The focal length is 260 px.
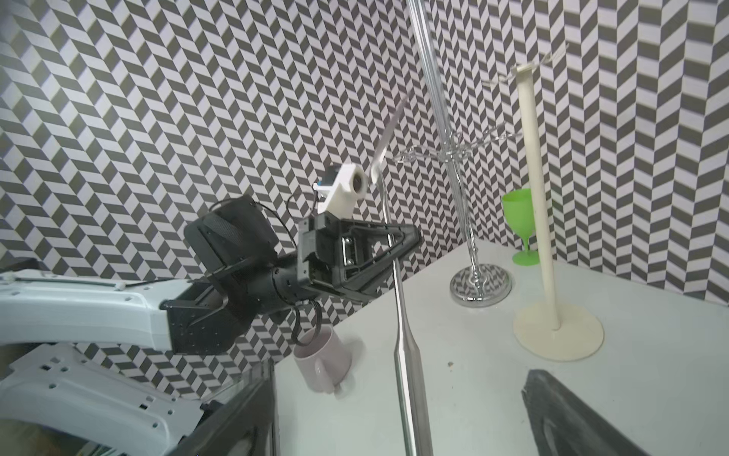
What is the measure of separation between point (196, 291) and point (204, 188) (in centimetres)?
37.3

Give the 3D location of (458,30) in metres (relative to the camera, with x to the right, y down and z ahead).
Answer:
(0.198, -0.450, 0.603)

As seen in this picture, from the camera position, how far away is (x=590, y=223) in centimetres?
51.6

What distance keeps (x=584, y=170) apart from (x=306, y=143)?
59.3 cm

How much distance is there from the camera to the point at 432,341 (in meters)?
0.526

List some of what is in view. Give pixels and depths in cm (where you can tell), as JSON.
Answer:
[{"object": "shaft", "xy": [403, 315]}, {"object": "pale mauve mug", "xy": [324, 359], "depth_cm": 50.5}, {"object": "chrome wire utensil rack", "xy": [480, 286]}]

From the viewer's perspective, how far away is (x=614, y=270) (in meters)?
0.511

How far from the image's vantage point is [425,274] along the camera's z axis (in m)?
0.758

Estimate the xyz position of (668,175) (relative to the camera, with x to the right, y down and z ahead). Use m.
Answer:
(0.449, -0.085, 0.388)

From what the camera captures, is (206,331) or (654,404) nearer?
(206,331)

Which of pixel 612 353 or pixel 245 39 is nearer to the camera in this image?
pixel 612 353

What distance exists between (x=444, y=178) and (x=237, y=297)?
70.0cm

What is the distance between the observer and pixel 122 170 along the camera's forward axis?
499 mm

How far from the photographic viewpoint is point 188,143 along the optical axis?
533 mm

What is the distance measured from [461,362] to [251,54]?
28.31 inches

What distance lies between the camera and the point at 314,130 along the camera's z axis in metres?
0.629

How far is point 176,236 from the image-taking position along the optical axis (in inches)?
21.90

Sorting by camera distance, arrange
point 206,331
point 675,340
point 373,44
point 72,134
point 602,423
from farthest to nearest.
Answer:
point 373,44 → point 72,134 → point 675,340 → point 206,331 → point 602,423
